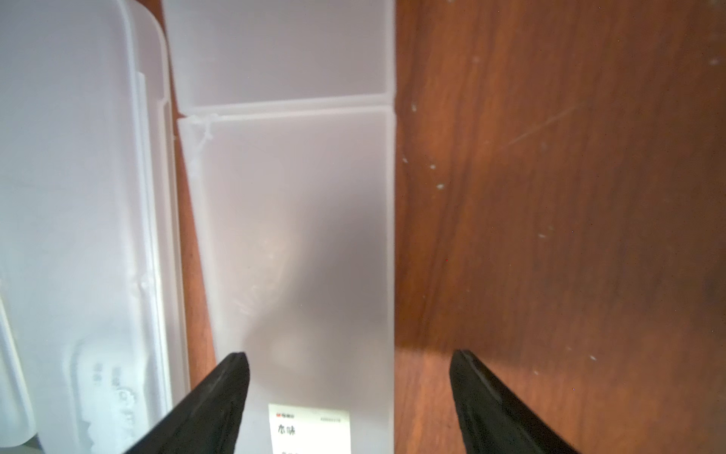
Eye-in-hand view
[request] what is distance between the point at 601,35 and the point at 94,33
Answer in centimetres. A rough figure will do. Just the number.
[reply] 19
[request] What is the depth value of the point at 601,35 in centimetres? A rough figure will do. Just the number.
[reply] 9
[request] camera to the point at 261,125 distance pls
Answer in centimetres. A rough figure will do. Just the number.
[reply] 10
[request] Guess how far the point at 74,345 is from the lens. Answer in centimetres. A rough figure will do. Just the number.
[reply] 12
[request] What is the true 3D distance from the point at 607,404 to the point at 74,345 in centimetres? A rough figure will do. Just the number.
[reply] 25
